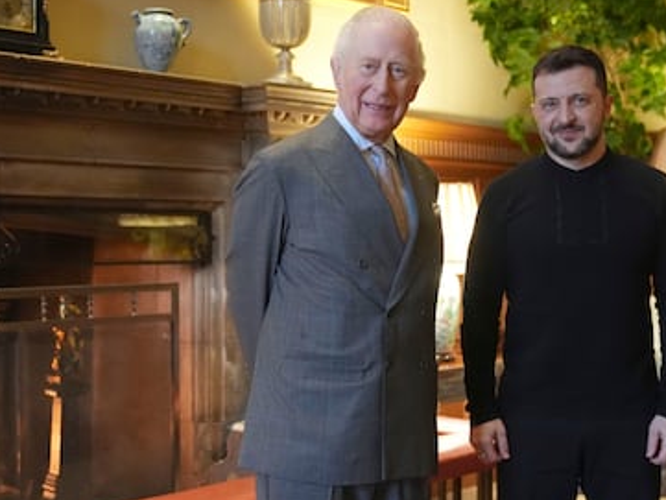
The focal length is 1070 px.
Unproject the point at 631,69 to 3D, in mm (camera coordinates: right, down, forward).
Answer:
(1406, -851, 5000)

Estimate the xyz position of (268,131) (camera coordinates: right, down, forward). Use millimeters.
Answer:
(-217, -398, 3627)

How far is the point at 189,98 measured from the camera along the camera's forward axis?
3422 mm

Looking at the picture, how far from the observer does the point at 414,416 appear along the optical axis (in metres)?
1.59

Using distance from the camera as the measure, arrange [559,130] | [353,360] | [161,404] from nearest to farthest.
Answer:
[353,360]
[559,130]
[161,404]

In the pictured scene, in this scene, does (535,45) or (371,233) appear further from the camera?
(535,45)

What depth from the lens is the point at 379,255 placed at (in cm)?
157

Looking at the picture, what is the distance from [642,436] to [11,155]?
1942 millimetres

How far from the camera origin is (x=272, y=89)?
3.54 m

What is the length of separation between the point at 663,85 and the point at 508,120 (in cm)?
77

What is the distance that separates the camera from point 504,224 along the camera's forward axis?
2025 millimetres

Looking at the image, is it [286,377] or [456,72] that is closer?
[286,377]

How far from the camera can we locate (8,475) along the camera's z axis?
3188 mm

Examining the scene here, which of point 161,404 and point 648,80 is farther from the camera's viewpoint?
point 648,80

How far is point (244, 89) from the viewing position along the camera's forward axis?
358 cm

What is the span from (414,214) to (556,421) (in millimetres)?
562

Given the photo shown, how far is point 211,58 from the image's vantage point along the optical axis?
372 cm

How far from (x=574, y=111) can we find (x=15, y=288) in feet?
6.06

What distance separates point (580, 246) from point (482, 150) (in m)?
2.95

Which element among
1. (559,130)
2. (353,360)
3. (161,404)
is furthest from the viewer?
(161,404)

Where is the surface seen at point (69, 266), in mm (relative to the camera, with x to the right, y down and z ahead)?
(-821, 51, 3377)

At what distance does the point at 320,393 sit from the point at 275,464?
12cm

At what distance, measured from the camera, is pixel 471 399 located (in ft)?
6.71
